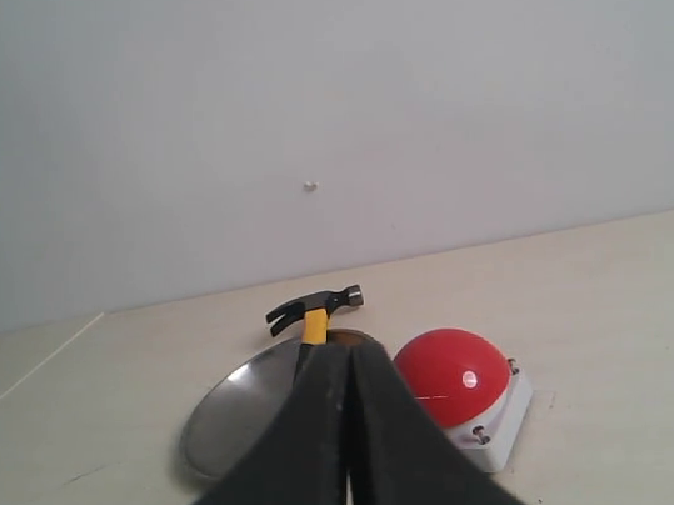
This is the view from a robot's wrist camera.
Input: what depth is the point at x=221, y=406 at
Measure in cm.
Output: 60.9 centimetres
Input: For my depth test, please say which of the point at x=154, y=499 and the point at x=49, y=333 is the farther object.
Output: the point at x=49, y=333
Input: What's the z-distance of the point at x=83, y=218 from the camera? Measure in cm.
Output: 95.6 centimetres
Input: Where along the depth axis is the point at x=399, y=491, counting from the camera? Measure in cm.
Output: 7.1 centimetres
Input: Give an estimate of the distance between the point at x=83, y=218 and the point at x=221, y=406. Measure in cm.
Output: 48.9 centimetres
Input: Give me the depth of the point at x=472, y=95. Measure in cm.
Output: 62.5 centimetres
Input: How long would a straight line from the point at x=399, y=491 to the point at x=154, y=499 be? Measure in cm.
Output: 52.8 centimetres
